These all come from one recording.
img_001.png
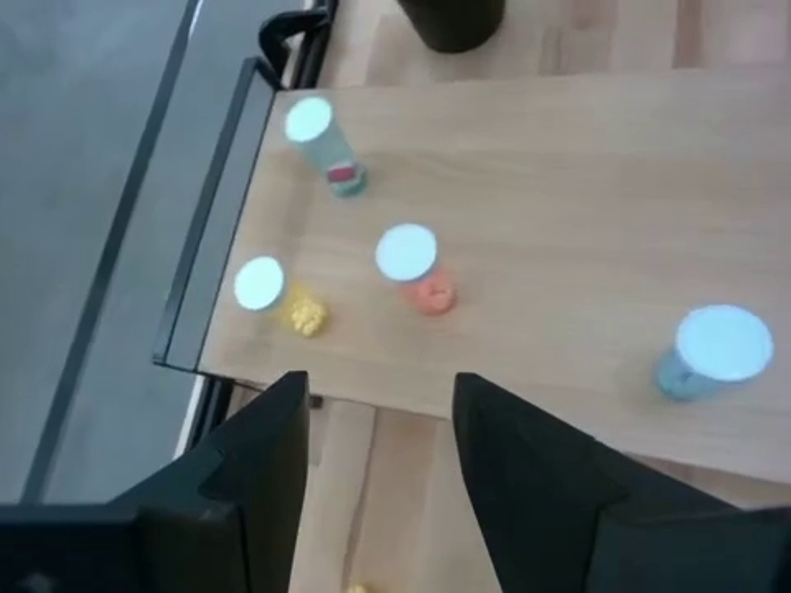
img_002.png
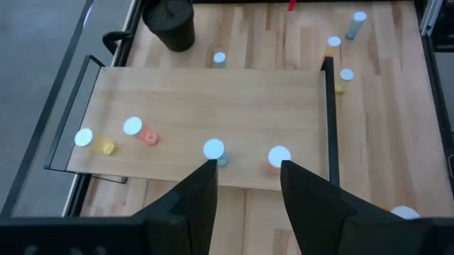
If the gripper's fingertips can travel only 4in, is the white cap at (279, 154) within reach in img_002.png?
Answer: No
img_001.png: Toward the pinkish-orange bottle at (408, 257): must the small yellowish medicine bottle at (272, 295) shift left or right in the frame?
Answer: Right
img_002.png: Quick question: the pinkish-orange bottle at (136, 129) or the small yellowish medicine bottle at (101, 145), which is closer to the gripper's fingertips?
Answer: The pinkish-orange bottle
